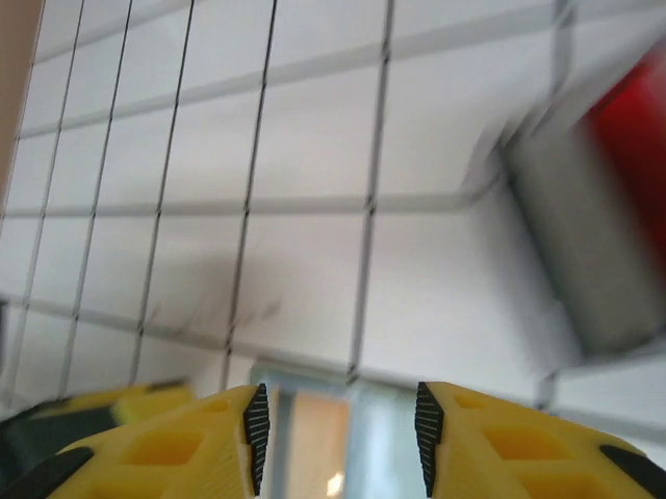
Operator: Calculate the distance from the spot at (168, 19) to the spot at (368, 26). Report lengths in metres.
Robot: 0.226
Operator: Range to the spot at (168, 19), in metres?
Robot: 0.384
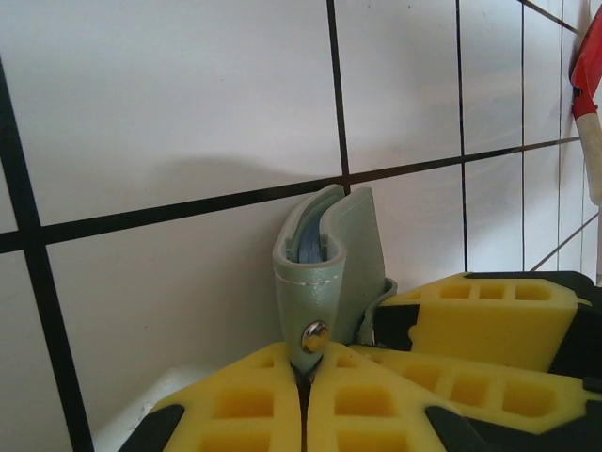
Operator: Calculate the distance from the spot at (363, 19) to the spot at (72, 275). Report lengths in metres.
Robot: 0.133
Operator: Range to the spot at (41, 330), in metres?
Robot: 0.079
